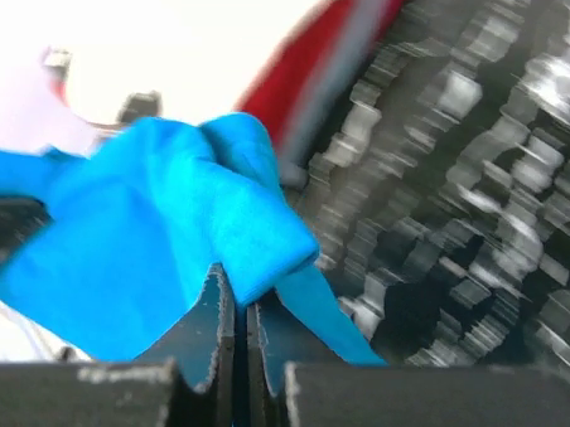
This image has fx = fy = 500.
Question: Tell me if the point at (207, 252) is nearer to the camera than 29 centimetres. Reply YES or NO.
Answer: YES

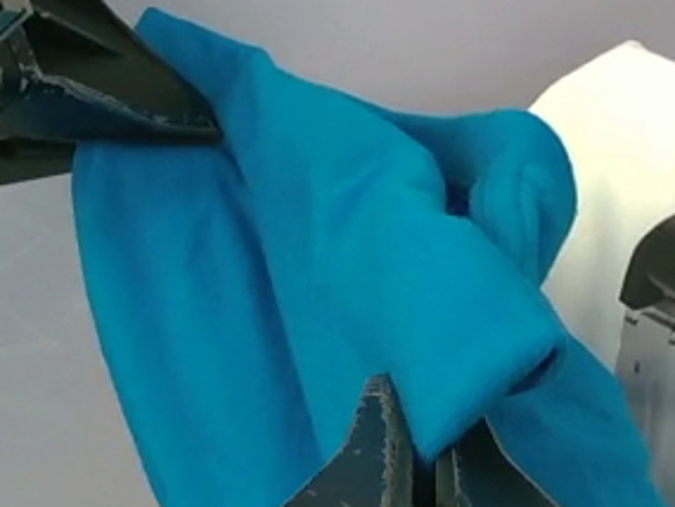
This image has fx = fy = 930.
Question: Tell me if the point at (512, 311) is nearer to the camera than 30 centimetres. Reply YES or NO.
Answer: YES

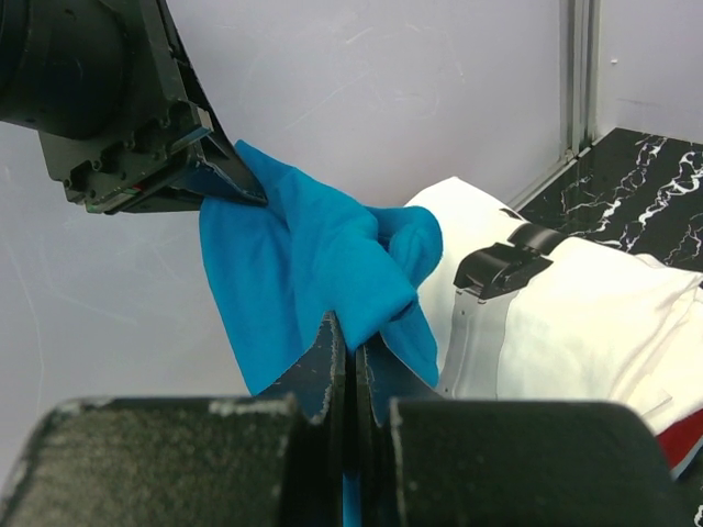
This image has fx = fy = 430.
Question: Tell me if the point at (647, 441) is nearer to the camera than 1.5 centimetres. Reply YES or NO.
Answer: NO

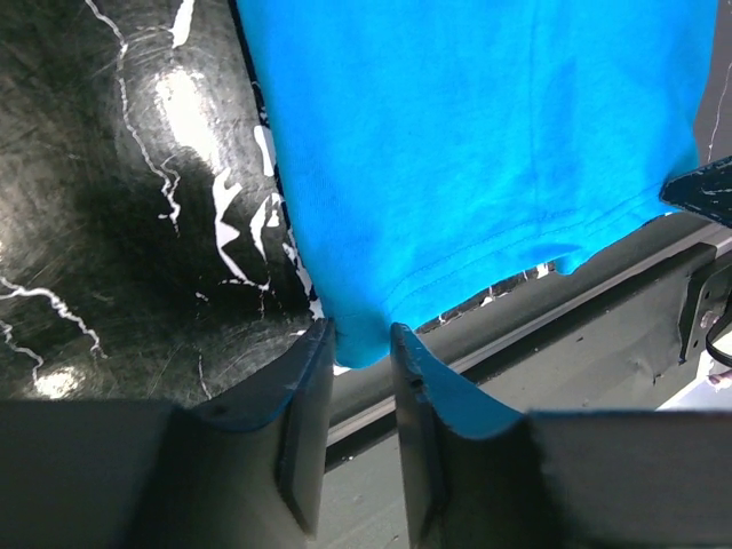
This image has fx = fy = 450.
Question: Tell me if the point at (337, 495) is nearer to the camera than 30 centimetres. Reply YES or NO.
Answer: YES

